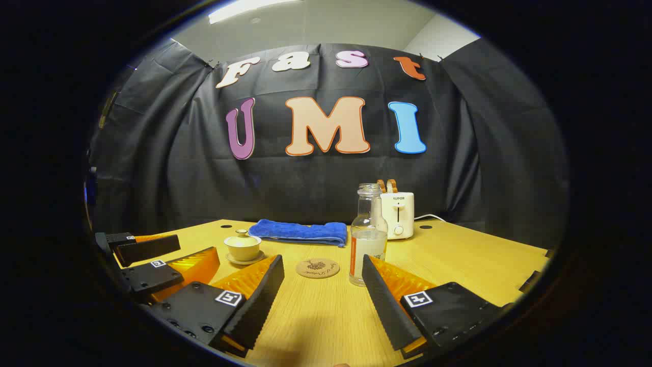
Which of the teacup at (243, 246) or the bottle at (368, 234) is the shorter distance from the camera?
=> bottle
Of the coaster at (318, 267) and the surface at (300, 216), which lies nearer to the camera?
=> coaster at (318, 267)
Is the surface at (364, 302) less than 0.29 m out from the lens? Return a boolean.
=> True
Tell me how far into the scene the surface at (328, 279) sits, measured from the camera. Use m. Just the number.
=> 0.265
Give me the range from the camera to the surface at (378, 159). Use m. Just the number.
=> 0.662
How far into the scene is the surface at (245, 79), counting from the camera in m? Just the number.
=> 0.653
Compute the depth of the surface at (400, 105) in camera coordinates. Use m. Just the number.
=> 0.644
